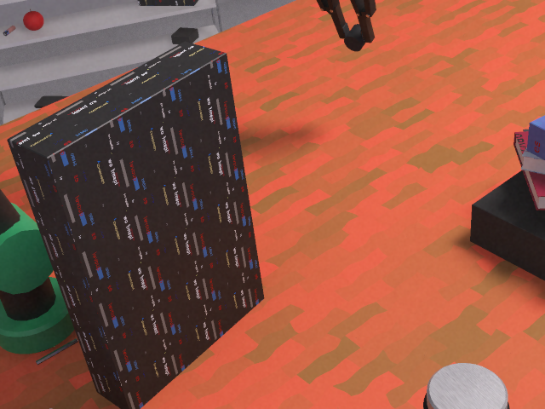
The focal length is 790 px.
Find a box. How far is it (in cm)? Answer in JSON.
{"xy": [146, 218], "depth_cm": 72.2}
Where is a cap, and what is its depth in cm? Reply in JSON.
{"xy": [354, 38], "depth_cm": 107.3}
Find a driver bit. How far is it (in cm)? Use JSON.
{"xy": [56, 351], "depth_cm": 87.9}
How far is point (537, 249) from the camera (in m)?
0.877
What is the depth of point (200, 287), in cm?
81.8
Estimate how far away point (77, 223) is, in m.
0.661
